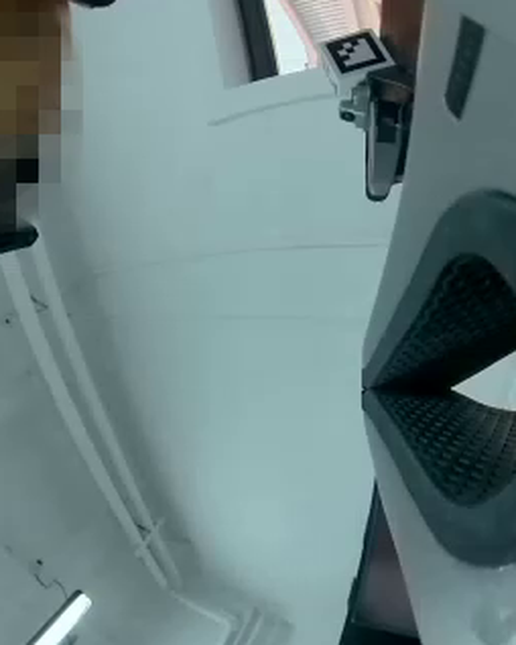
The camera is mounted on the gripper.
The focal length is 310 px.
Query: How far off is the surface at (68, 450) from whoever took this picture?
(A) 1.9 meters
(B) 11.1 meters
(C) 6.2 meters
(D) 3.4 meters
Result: A
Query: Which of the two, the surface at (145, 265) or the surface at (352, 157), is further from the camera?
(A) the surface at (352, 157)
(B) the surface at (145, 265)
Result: B
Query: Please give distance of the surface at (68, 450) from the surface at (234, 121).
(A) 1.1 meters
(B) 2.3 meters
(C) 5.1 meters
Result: B
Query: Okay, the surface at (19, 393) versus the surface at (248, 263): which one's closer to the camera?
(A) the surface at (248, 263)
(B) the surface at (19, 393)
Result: A
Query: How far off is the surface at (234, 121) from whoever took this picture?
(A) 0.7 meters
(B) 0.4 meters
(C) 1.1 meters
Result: C
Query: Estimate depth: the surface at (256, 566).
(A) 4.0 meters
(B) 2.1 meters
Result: B
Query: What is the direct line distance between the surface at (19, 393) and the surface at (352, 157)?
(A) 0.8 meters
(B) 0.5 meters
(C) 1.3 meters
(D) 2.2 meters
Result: D
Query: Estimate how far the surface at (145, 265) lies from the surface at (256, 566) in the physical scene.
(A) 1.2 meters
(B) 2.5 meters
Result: B
